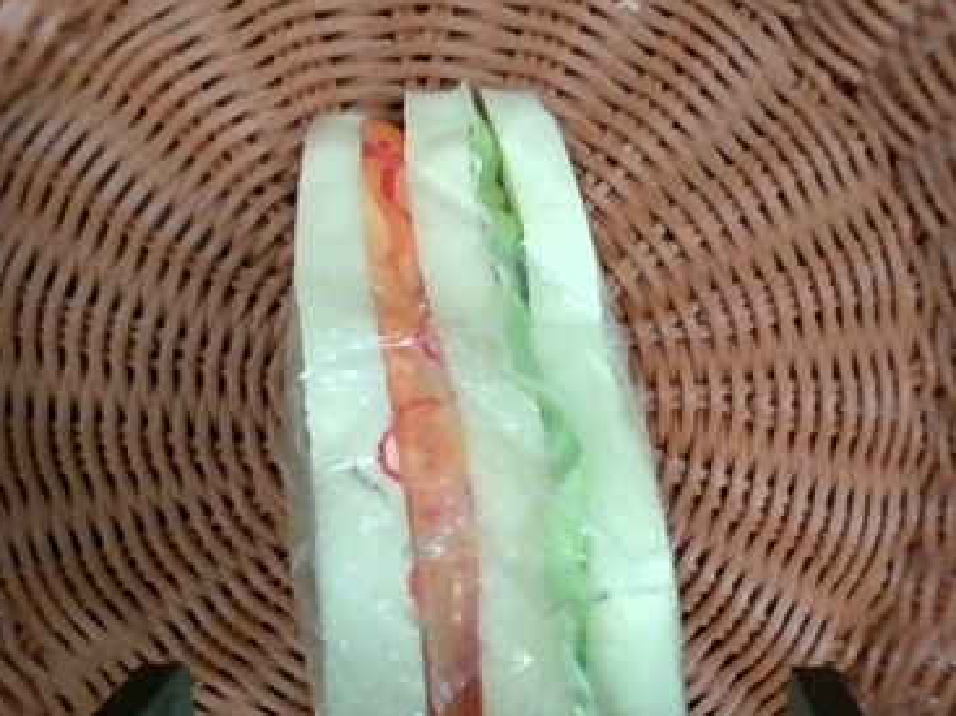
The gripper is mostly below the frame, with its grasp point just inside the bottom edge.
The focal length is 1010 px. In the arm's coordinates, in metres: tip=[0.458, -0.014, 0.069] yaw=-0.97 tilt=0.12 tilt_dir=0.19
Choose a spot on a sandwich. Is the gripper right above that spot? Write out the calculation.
Sandwich: pixel (478, 610)
Spot straight below the gripper: (497, 685)
Gap right in the image ≈ -0.002 m
Gap up in the image ≈ 0.022 m
Image right, in the arm's axes = (cos(yaw), sin(yaw)) = (cos(-0.97), sin(-0.97)) = (0.565, -0.825)
Image up, in the arm's axes = (-sin(yaw), cos(yaw)) = (0.825, 0.565)
Move = gap right · image right + gap up · image up = -0.002 · (0.565, -0.825) + 0.022 · (0.825, 0.565) = (0.017, 0.014) m
New position = tip + move = (0.458, -0.014) + (0.017, 0.014) = (0.475, 0.000) m
Length of the move = √(0.017² + 0.014²) = 0.022 m
Lined up (within 0.02 m)? 0.022 ≥ 0.02, so no
